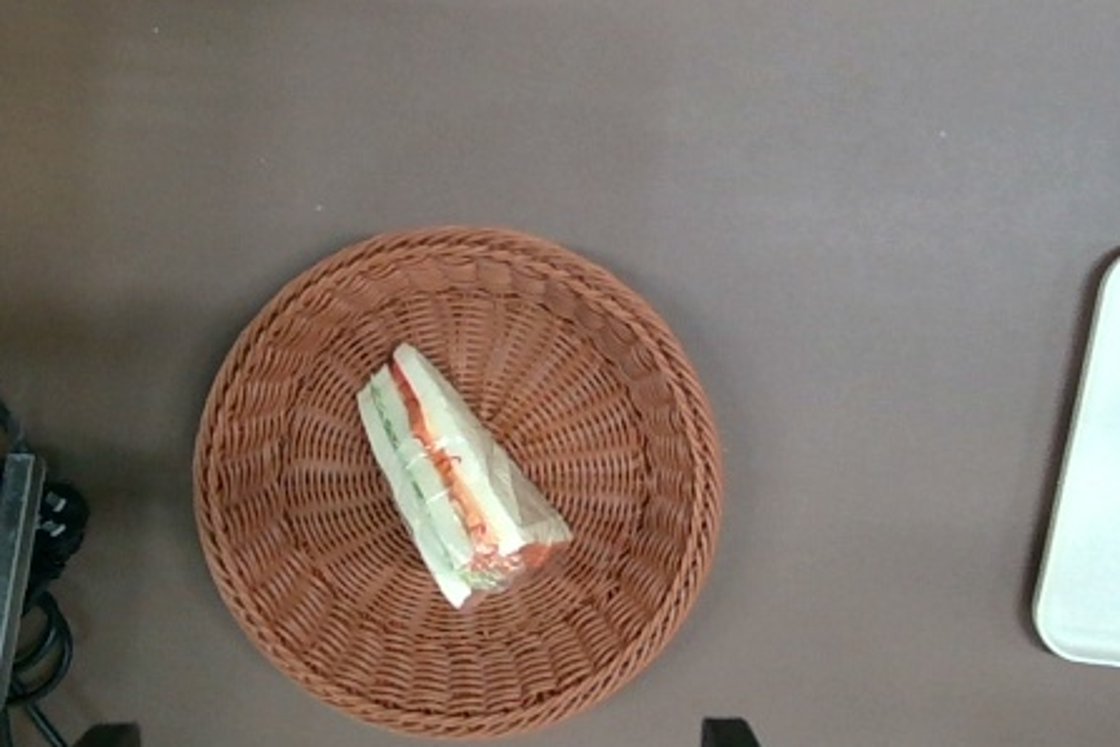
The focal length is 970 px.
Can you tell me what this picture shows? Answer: It shows a wrapped sandwich lying in a brown woven basket on a grey-brown surface, with black cables on the left and part of a white object on the right.
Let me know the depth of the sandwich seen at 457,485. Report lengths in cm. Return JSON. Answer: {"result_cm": 49.7}
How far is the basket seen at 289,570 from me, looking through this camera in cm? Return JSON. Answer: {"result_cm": 57.6}
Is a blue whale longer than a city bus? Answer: Yes, an adult blue whale is usually longer than a typical city bus.
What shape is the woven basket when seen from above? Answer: The basket is round.
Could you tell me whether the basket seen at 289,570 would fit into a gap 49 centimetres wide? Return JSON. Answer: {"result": true}
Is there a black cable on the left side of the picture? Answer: Yes, a coiled black cable is visible at the left edge.
